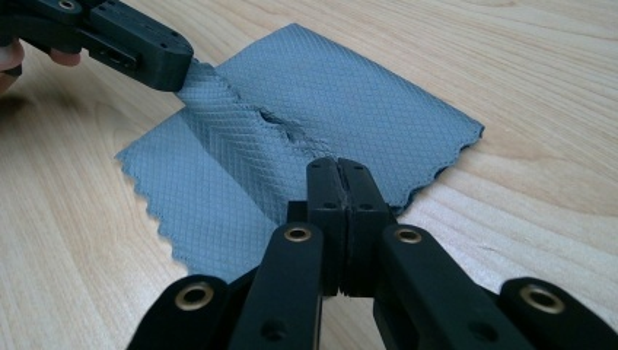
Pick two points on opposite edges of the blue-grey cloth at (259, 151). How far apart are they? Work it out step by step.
Actual size: about 13.2 cm
Edges: (148, 197), (418, 87)
Size in pixels = sqrt((418 - 148)^2 + (197 - 87)^2) = 292 px
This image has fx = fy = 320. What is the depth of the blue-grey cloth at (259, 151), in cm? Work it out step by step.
Distance from the camera = focal length * actual size / size in pixels = 320 * 13.2 / 292 = 14.5 cm
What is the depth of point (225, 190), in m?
0.137
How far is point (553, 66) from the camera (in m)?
0.162
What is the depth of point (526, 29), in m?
0.180
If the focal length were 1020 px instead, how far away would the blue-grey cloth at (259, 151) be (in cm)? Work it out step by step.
Distance from the camera = focal length * actual size / size in pixels = 1020 * 13.2 / 292 = 46.1 cm
